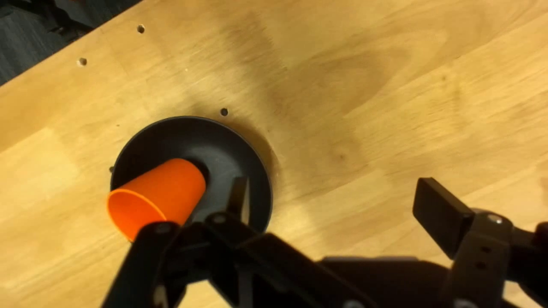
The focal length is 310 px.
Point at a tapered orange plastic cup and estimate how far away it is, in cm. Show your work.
Pixel: (159, 197)
Endpoints: (115, 224), (203, 177)
Apparent span = sqrt((203 - 115)**2 + (224 - 177)**2) = 100 px
Real span ~ 10.2 cm
Distance from the camera = focal length * real span / apparent span = 310 * 10.2 / 100 = 31.6 cm
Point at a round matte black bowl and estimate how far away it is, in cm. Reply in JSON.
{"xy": [193, 138], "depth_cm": 36.4}
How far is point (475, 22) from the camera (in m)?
0.343
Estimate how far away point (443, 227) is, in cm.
13.4
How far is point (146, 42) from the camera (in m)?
0.363
